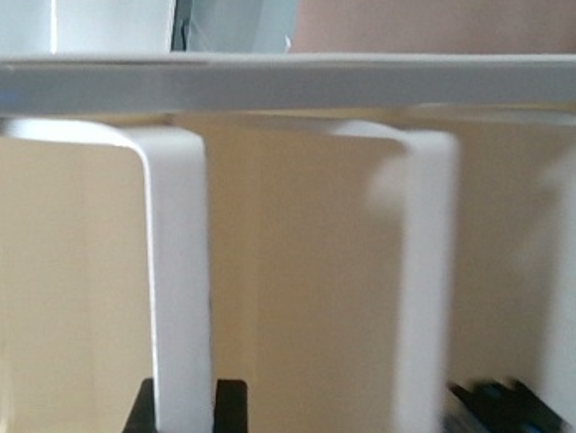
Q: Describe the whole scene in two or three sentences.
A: A close-up, slightly blurry view shows pale, smooth bars with rounded corners running down from a grey horizontal rail, with beige surfaces behind them. Black parts poke in at the bottom edge, at the lower left and lower right. Above the rail are a pale bluish-grey area on the left and a pinkish-brown area on the right.
Q: Estimate the camera's range to the point at (x=180, y=291). Roughly is fine.
A: About 129 mm.
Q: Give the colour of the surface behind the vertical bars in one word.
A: Beige
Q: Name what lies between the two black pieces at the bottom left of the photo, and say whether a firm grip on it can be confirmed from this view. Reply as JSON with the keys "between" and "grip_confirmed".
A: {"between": "white vertical bar", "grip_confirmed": false}
